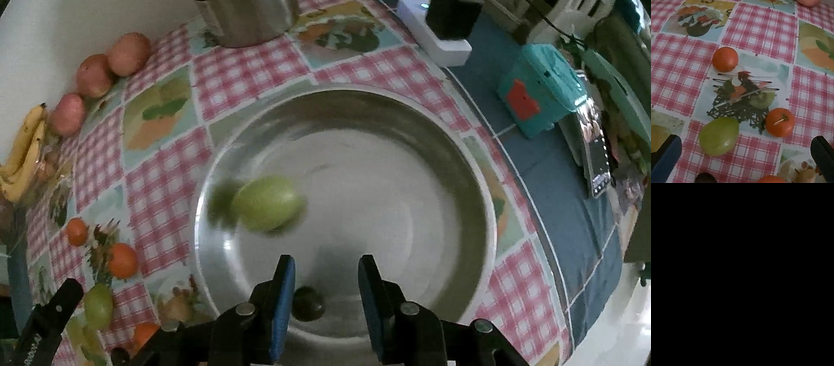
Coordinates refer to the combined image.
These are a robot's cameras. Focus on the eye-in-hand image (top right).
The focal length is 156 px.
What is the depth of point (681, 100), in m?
0.200
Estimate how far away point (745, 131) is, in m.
0.194
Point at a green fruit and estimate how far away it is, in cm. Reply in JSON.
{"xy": [719, 136], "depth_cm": 15.7}
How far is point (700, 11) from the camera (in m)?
0.267
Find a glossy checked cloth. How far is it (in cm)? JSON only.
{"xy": [757, 31], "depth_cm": 25.7}
